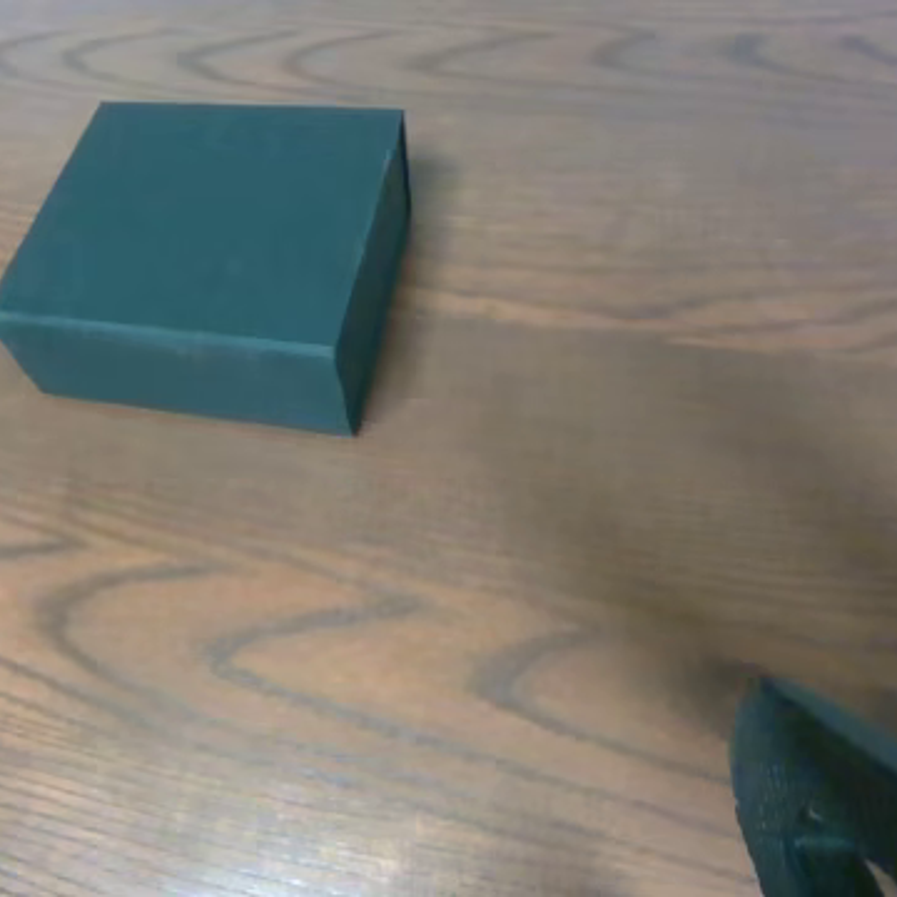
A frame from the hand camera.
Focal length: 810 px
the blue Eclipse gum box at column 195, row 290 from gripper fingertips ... 0.36 m.
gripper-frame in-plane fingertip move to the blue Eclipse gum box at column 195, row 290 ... 0.07 m to the left; 0.03 m down.
